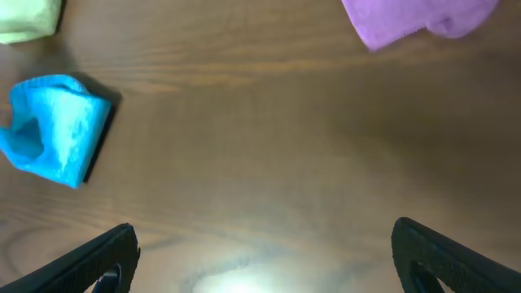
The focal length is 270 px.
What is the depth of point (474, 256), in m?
0.06
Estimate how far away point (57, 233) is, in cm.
34.3
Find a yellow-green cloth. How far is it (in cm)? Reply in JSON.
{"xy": [29, 16], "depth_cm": 45.4}
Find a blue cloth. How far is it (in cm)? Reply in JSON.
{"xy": [50, 141], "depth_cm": 35.6}
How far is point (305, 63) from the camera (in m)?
0.29
